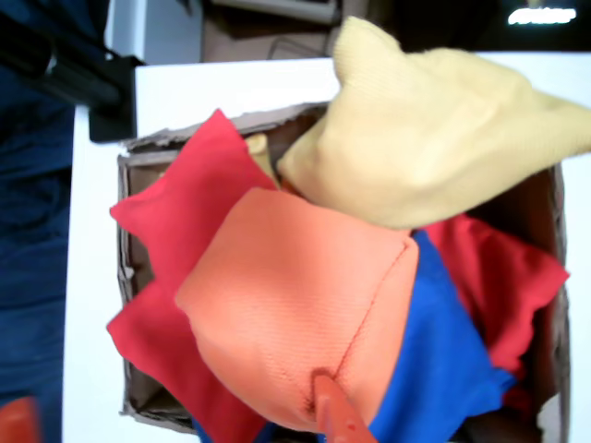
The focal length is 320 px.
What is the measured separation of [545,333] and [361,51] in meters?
0.134

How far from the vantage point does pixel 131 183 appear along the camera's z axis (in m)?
0.170

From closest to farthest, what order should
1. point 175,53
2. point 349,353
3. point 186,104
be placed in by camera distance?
point 349,353 → point 186,104 → point 175,53

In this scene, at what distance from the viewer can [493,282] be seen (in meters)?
0.146

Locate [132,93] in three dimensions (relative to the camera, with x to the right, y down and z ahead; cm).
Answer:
(-11.6, -9.6, 23.2)

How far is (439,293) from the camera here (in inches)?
5.71

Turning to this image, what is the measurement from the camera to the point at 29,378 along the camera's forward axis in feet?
1.024

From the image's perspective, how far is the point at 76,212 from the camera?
253mm

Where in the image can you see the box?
(139, 152)

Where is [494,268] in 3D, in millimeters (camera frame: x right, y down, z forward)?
(91, 19, 146)

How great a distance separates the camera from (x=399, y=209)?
0.123 metres

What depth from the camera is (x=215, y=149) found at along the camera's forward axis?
0.481 ft

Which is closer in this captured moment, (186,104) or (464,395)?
(464,395)

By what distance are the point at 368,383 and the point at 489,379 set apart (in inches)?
3.20

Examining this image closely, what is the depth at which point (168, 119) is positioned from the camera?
23.3 centimetres

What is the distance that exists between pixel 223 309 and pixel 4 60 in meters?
0.183

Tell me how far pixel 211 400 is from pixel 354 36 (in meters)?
0.148

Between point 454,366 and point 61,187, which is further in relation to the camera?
point 61,187
